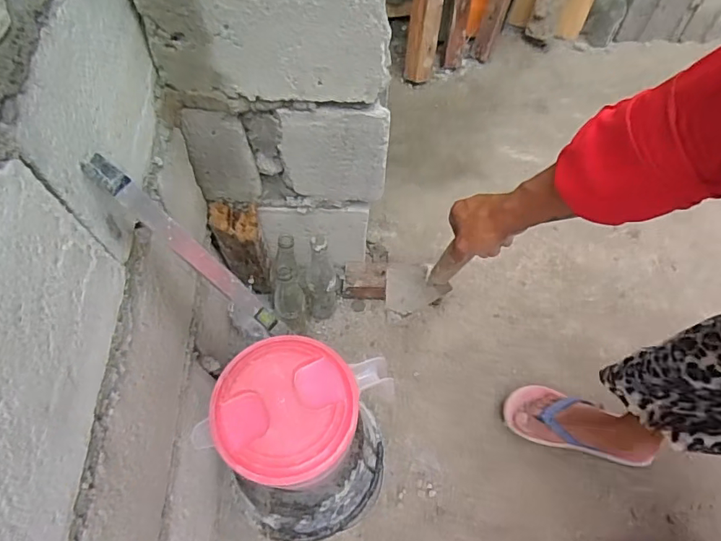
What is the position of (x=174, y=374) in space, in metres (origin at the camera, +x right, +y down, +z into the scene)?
(-0.251, 0.140, 0.669)

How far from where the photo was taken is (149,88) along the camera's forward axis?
0.631 m

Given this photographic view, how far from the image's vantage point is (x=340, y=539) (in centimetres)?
80.4

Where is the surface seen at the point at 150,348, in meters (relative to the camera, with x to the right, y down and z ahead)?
(-0.247, 0.092, 0.584)

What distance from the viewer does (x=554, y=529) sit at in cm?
81.8

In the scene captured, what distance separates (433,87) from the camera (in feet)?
4.567

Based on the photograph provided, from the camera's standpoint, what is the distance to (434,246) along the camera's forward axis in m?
1.113

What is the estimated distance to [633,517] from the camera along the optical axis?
0.835 m

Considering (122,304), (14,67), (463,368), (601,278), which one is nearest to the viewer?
(14,67)

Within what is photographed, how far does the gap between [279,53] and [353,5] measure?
0.110 m

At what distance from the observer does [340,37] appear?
1.963 ft

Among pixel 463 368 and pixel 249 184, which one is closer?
pixel 249 184

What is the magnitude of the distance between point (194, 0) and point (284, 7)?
0.101 meters

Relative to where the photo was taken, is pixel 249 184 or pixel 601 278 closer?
pixel 249 184

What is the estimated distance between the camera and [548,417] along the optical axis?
0.853m

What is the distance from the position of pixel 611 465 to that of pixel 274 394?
2.184 ft

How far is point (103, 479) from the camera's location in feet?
1.477

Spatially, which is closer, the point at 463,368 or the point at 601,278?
the point at 463,368

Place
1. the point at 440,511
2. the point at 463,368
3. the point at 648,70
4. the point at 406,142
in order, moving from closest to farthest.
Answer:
the point at 440,511 < the point at 463,368 < the point at 406,142 < the point at 648,70

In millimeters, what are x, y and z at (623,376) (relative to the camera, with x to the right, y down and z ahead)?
(344, 138, 645)

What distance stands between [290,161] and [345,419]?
424 millimetres

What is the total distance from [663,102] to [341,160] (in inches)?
20.20

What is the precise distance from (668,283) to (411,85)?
0.822m
